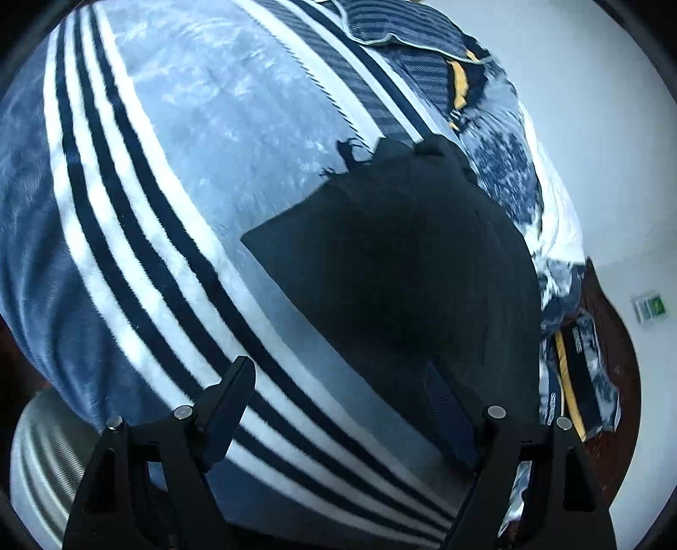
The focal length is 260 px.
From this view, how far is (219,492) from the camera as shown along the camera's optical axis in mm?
111

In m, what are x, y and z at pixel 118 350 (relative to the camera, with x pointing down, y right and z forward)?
(0.031, -0.111, 0.095)

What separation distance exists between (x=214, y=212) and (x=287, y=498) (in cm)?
20.2

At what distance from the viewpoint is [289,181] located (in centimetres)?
19.5

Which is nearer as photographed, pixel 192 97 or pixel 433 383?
pixel 433 383

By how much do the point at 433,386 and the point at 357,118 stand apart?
1.097 ft

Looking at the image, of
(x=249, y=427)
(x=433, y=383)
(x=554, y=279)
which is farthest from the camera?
(x=554, y=279)

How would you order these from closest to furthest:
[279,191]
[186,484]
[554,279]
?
[186,484]
[279,191]
[554,279]

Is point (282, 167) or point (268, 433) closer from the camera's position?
point (268, 433)

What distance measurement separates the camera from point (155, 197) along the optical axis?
123 millimetres

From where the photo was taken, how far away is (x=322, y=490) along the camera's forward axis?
155mm

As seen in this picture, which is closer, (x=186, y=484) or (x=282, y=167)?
(x=186, y=484)

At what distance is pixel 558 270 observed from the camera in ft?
2.241

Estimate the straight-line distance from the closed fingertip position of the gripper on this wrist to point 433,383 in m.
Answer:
0.053

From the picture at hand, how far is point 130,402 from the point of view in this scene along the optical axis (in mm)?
92

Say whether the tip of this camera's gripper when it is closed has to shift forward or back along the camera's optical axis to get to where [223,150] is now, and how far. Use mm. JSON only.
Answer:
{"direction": "forward", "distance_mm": 28}

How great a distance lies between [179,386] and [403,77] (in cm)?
78.9

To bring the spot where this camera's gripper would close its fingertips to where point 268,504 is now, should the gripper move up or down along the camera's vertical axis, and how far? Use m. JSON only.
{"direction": "down", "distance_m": 0.111}

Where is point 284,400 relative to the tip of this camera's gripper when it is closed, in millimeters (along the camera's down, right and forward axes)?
(37, -34, 26)

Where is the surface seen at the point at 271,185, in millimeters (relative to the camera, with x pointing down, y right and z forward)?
(-80, -50, 182)

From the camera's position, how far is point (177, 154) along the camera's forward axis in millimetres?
134

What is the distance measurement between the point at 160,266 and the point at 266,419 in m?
0.112

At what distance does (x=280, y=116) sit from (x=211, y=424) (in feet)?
0.814

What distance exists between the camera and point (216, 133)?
0.157 m

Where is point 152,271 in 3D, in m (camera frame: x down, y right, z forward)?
(-0.010, -0.101, 0.117)

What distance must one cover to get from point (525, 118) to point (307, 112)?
0.896 meters

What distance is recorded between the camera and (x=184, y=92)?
0.458ft
